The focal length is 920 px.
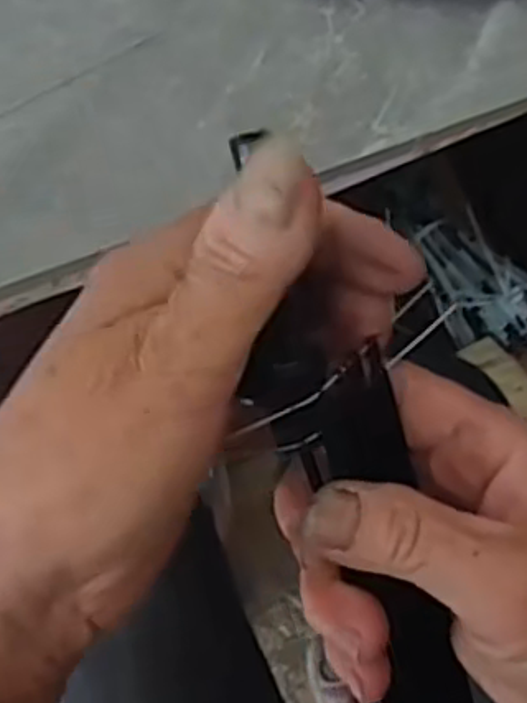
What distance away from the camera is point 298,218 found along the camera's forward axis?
202mm

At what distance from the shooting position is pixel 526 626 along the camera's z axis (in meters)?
0.225

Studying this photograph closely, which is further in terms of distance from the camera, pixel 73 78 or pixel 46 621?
pixel 73 78

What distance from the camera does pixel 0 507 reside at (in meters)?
0.195

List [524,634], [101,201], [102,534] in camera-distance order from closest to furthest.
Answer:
[102,534] < [524,634] < [101,201]

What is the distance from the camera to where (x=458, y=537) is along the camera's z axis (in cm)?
23.3

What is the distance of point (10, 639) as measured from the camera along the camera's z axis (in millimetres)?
200

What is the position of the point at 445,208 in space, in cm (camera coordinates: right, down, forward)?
(23.5, -18.5, 117.5)

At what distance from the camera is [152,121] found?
14.55 inches

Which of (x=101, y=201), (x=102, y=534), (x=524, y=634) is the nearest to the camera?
(x=102, y=534)

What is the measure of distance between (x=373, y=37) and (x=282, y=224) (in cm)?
21.5

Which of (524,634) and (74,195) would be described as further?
(74,195)

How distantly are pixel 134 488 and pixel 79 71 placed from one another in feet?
0.770

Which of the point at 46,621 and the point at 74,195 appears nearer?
the point at 46,621

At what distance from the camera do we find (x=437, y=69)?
379mm

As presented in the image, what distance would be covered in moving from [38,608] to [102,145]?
214 mm

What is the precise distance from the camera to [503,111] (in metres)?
0.375

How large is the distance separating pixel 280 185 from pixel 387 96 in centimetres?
19.8

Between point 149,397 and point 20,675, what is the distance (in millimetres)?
68

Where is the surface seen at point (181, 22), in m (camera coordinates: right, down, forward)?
(-0.034, -0.138, 0.388)

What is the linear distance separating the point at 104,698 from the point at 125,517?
29.6cm

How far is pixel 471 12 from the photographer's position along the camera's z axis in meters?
0.389

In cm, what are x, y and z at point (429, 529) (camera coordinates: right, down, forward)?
(4.3, 4.5, 23.5)
